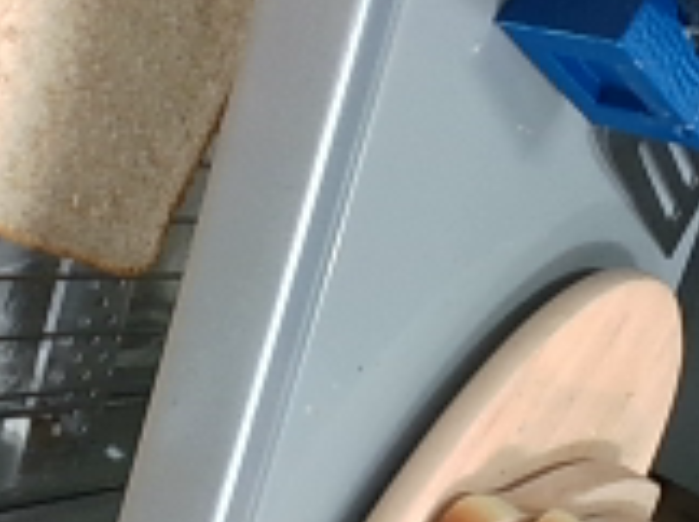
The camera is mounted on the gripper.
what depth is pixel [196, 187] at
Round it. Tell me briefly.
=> The photo places pixel [196, 187] at a depth of 39 centimetres.
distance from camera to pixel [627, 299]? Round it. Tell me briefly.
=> Along the camera's viewing axis, pixel [627, 299] is 35 centimetres out.
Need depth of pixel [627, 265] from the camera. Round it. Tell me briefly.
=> Pixel [627, 265] is at a depth of 38 centimetres.
